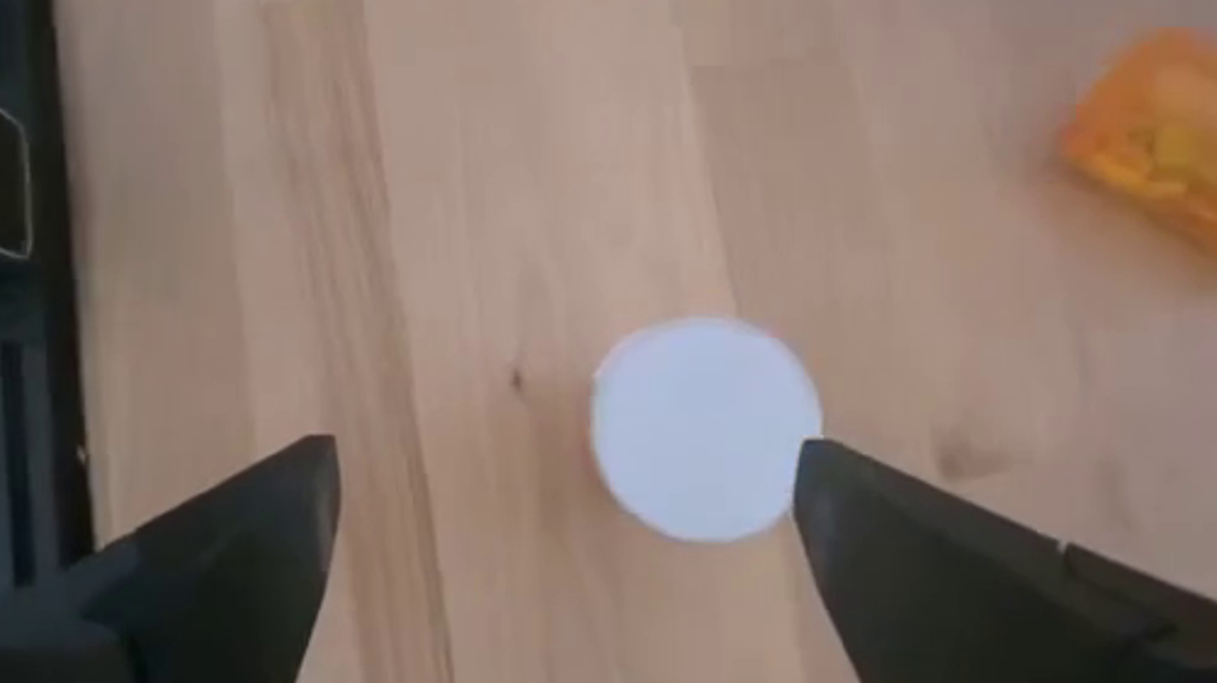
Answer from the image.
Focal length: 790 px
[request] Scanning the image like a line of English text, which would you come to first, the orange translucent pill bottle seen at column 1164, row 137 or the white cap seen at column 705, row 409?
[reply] the white cap
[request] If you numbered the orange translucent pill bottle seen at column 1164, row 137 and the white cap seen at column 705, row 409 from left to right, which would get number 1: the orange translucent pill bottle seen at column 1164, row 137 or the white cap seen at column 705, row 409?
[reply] the white cap
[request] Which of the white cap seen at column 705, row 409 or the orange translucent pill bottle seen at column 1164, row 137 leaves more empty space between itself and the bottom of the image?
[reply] the orange translucent pill bottle
